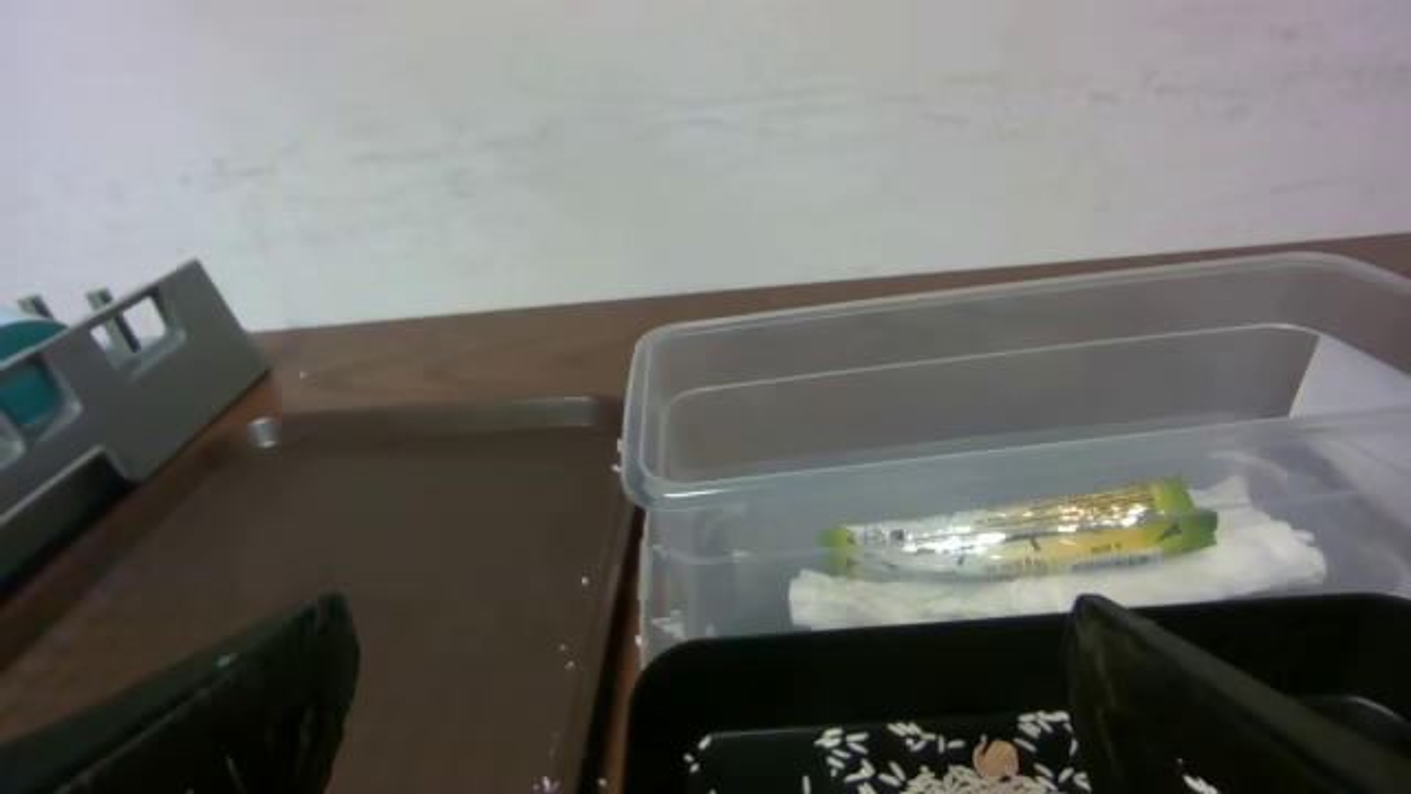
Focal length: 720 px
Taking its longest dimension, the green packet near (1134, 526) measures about 0.135 m.
